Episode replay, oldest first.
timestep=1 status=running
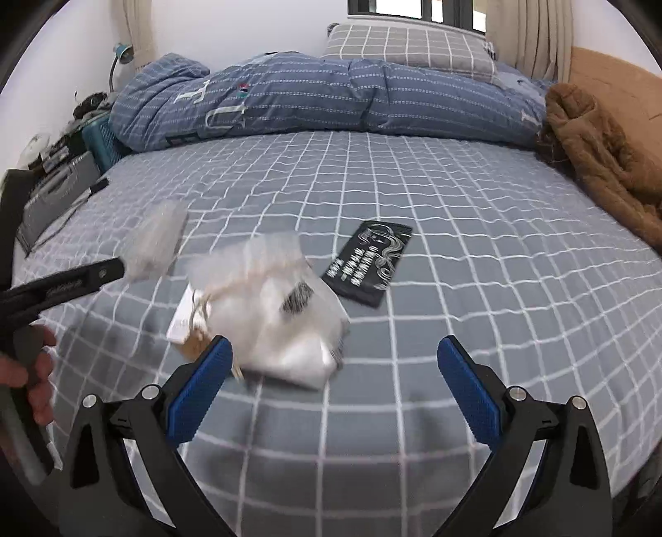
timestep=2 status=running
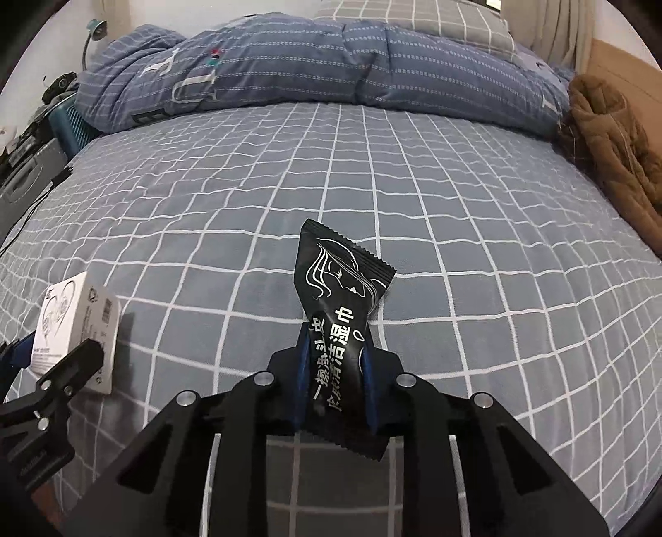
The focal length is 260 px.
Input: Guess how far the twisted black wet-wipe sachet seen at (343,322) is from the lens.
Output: 105 millimetres
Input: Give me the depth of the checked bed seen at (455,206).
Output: 244 millimetres
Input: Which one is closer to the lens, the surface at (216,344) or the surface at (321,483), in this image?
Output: the surface at (321,483)
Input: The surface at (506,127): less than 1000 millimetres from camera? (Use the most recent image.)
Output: yep
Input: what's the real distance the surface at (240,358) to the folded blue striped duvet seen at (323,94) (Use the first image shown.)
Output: 660 millimetres
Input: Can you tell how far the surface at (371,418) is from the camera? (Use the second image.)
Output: 64 millimetres
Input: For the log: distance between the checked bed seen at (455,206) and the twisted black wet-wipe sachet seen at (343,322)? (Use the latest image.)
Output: 205 millimetres
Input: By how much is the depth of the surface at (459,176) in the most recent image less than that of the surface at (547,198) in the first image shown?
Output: 88 millimetres
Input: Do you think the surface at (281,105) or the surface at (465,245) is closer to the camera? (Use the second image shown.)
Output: the surface at (465,245)
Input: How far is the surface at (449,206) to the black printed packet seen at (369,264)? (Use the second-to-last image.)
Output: 186 millimetres
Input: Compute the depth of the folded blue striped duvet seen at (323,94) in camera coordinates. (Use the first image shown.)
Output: 556 millimetres
